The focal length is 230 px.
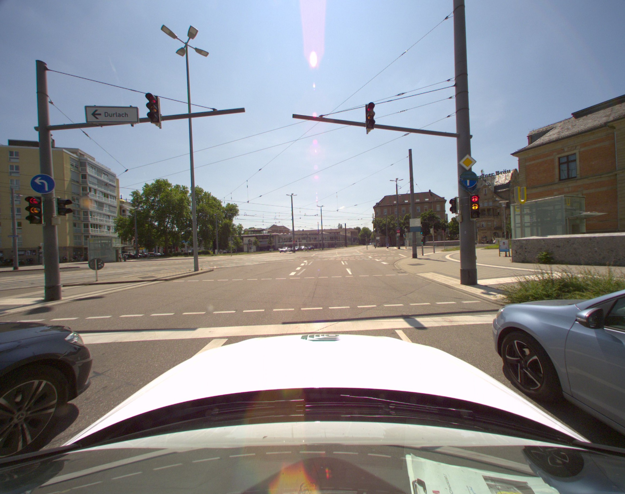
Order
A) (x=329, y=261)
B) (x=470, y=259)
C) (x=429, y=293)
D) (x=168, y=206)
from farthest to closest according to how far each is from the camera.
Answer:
(x=168, y=206) > (x=329, y=261) > (x=470, y=259) > (x=429, y=293)

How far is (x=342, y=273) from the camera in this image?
41.9ft

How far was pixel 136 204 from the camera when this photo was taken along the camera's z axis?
58032mm

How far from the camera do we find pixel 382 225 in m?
78.2

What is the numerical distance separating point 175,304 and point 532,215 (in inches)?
983

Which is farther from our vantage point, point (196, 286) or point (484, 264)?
point (484, 264)

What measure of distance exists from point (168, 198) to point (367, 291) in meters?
62.9

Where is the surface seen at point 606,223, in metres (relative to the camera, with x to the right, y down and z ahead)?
(26.30, -1.93, 21.21)

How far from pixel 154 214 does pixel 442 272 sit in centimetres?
7420

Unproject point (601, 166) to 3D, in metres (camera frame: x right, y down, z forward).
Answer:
(26.03, -7.12, 21.38)

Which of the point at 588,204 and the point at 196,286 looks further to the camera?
the point at 588,204

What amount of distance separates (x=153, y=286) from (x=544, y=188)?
35.3 m

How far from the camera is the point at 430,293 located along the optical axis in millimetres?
7340

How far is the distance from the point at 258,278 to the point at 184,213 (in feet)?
185

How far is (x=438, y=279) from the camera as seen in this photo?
389 inches

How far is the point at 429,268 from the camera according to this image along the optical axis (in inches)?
547

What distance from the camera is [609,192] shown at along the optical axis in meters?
21.0

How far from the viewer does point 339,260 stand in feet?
74.8

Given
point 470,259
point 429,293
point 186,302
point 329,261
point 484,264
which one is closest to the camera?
point 186,302

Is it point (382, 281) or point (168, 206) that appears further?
point (168, 206)

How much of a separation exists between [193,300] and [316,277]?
19.1 feet

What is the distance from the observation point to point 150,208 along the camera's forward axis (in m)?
60.5

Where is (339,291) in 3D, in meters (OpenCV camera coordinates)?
(0.74, 1.51, 7.80)
